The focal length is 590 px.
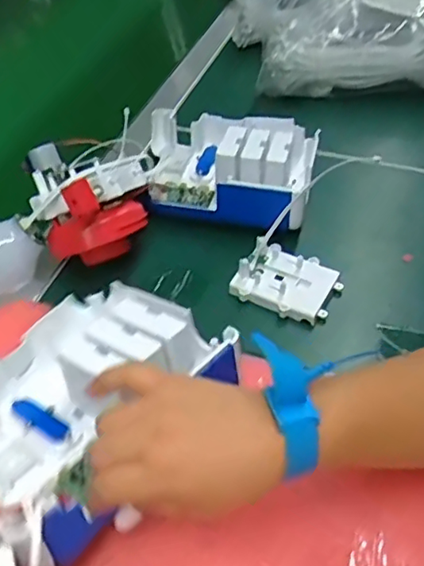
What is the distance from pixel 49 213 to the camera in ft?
1.671

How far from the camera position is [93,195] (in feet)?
1.556

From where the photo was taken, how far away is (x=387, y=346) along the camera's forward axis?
47.3 cm

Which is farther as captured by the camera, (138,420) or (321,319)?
(321,319)

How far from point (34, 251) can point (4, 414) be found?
0.511 feet

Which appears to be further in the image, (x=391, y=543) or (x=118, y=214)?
(x=118, y=214)

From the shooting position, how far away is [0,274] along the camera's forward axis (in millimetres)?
506

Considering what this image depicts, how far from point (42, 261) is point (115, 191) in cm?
9.9

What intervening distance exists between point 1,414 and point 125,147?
282mm

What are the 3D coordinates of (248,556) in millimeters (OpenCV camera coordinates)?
(22, 165, 351)

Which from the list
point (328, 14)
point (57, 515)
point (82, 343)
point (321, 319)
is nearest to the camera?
point (57, 515)

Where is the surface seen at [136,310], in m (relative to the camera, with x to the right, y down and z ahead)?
(-0.053, 0.019, 0.412)

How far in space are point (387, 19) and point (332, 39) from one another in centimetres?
7.7

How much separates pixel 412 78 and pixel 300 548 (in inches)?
23.02

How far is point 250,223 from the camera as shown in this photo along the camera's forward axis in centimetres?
55.1

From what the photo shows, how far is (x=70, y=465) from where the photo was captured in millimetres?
370

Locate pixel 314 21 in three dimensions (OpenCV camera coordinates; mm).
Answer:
(132, -337, 755)

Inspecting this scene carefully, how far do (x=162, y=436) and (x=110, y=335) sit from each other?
0.347ft

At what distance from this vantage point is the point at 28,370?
1.388ft

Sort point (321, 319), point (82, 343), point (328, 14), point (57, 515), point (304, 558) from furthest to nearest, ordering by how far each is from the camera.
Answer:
point (328, 14)
point (321, 319)
point (82, 343)
point (304, 558)
point (57, 515)

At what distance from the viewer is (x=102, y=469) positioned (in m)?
0.315

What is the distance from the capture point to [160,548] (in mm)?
352

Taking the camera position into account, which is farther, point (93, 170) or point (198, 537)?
point (93, 170)
